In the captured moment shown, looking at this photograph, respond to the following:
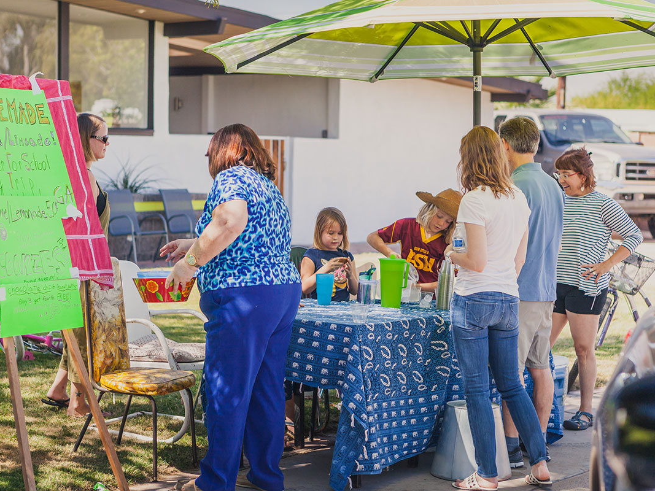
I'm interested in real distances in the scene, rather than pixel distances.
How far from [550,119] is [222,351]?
1474 cm

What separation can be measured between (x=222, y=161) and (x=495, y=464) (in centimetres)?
201

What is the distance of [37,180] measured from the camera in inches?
142

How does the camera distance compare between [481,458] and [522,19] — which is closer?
[481,458]

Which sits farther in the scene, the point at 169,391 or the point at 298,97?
the point at 298,97

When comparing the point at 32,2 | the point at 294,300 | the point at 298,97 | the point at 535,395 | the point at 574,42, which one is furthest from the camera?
the point at 298,97

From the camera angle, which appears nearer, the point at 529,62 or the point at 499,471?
the point at 499,471

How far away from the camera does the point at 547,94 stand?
2212 cm

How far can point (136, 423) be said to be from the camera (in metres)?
5.07

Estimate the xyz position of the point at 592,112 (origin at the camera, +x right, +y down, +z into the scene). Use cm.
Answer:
(649, -328, 1956)

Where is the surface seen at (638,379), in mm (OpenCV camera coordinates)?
(501, 216, 1284)

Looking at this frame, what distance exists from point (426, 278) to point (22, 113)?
8.56 ft

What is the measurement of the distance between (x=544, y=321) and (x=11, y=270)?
2.74m

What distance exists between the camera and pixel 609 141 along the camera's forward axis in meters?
17.3

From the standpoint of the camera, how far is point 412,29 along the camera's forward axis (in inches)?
233

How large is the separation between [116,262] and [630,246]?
10.4 feet

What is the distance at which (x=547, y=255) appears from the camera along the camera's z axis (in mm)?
4341

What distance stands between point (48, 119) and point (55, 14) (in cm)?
985

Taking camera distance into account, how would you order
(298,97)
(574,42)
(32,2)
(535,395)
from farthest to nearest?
(298,97) → (32,2) → (574,42) → (535,395)

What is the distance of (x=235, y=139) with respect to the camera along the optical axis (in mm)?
3779

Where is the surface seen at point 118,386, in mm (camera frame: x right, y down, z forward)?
(-1080, 729, 4158)

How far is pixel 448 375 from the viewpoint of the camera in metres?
4.39

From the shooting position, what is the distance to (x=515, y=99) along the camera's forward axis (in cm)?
2160
